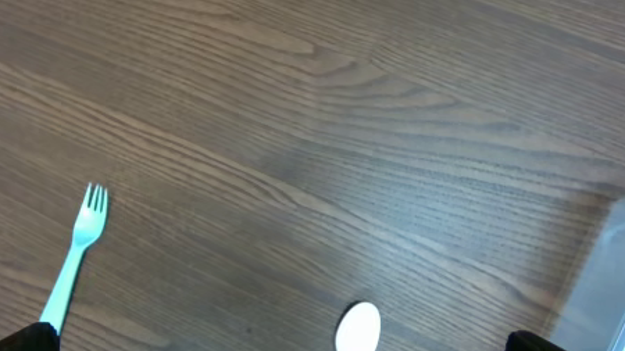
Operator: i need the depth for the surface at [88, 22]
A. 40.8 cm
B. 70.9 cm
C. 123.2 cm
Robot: A. 40.8 cm
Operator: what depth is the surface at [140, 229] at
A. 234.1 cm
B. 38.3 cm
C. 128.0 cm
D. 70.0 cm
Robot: B. 38.3 cm
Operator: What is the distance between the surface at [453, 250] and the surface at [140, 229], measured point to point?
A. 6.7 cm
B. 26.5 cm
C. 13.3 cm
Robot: B. 26.5 cm
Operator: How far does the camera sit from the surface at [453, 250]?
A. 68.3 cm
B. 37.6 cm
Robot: B. 37.6 cm
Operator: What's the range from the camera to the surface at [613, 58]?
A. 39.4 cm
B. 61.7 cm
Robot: A. 39.4 cm
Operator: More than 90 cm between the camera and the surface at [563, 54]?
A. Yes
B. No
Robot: B. No
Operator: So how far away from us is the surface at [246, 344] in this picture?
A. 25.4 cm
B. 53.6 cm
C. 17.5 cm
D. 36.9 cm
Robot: D. 36.9 cm
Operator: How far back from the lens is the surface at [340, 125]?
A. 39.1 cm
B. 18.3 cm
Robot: A. 39.1 cm
